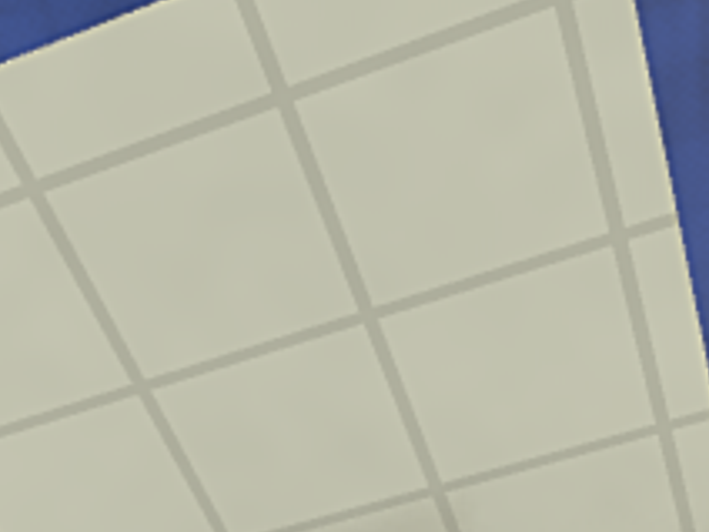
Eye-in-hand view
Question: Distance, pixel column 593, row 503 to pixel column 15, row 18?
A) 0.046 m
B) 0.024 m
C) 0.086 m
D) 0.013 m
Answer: C

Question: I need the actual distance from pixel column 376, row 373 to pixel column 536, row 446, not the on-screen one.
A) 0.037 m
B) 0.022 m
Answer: B

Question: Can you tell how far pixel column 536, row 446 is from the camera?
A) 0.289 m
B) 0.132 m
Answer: B

